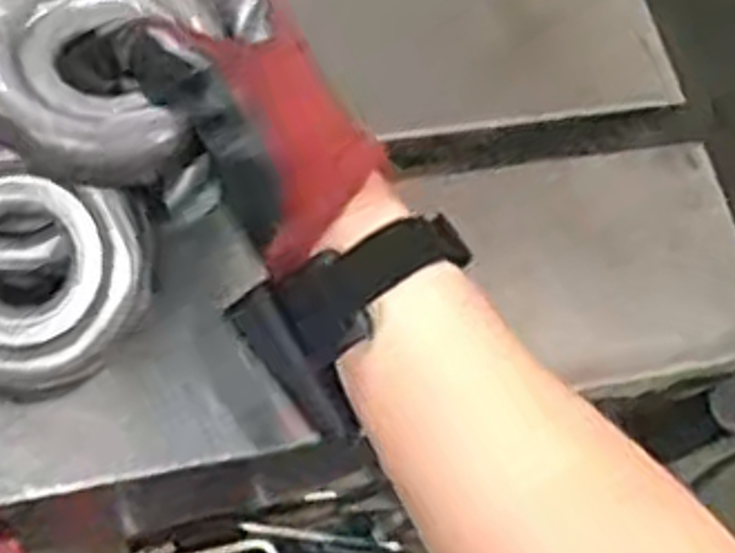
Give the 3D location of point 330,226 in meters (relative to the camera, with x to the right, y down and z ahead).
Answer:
(-0.013, -0.018, 0.479)

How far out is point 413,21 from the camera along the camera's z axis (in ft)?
2.357

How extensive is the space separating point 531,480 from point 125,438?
8.11 inches

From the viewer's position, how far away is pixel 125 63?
1.645ft

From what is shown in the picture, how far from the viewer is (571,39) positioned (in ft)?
2.419

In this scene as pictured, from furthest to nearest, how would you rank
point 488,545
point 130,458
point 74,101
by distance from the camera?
1. point 130,458
2. point 74,101
3. point 488,545

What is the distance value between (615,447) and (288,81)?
0.178 m

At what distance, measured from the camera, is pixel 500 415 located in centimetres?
45.4

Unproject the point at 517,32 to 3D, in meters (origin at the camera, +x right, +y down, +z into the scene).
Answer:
(0.084, -0.137, 0.737)

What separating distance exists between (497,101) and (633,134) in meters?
0.080

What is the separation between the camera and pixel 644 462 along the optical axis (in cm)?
45.4

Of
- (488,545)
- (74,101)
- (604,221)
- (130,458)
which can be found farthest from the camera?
(604,221)

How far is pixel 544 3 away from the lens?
73.6cm

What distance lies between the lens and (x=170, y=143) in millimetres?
499

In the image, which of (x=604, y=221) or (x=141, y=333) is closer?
(x=141, y=333)

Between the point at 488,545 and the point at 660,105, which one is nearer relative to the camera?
the point at 488,545

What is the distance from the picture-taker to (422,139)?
669mm

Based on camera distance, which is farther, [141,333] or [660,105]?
[660,105]

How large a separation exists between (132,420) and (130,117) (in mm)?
149

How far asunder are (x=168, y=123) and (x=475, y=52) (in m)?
0.279

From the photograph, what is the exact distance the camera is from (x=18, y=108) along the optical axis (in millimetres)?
496

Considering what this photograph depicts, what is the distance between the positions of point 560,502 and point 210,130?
18.5 centimetres

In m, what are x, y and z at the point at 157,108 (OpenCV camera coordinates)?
(-0.081, -0.065, 0.499)
